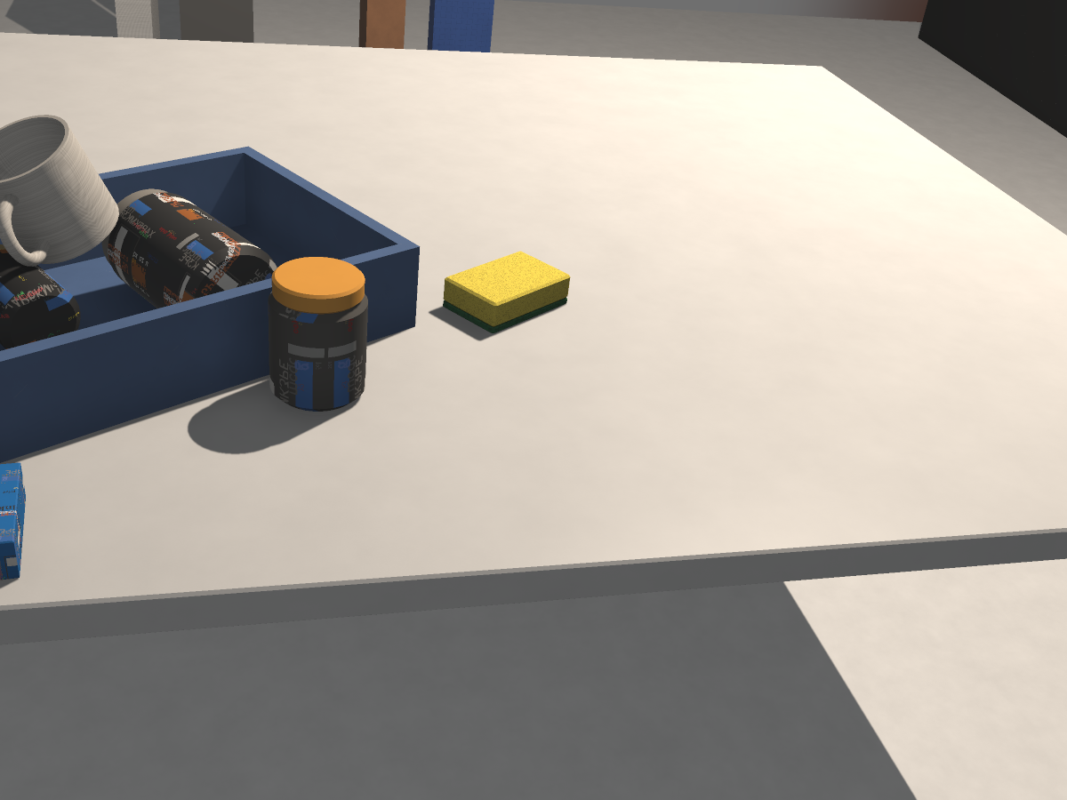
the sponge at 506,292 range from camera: 998 millimetres.
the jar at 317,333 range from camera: 820 millimetres.
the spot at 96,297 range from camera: 968 millimetres.
